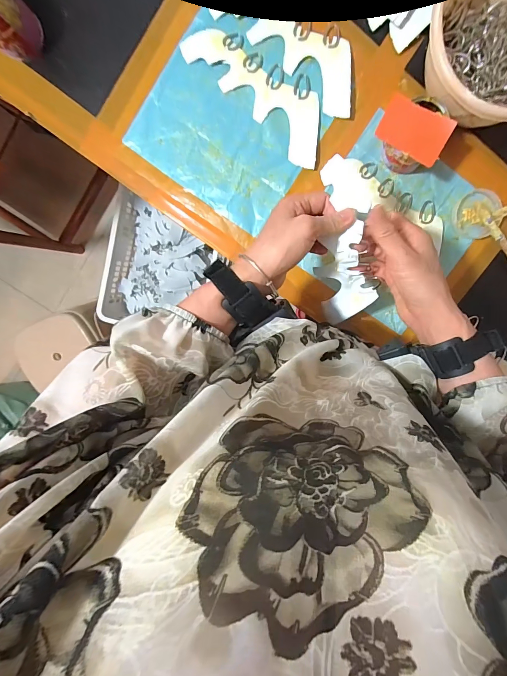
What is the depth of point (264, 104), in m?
0.425
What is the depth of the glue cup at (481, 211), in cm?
45.1
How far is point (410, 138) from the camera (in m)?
0.373
